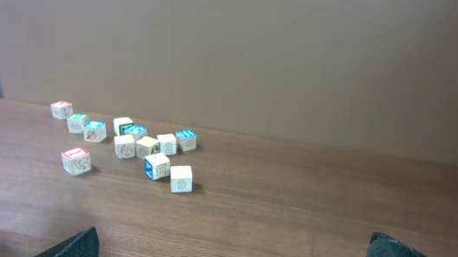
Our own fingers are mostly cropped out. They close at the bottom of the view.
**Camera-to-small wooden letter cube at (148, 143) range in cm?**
48.2cm

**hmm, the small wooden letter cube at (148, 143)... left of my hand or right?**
left

